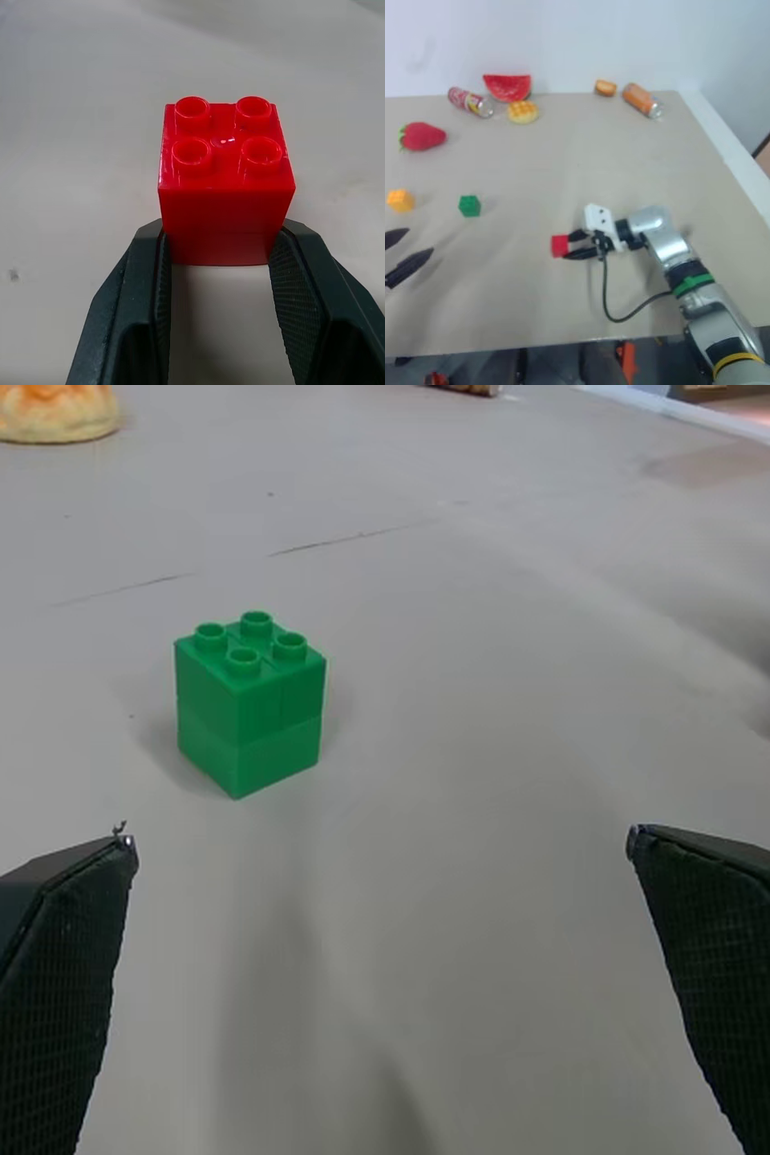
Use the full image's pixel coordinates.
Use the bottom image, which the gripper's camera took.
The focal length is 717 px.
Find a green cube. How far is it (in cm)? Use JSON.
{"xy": [252, 711], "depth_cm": 18.6}
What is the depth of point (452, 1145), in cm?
13.4
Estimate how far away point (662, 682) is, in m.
0.28
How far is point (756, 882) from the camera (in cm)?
7.5
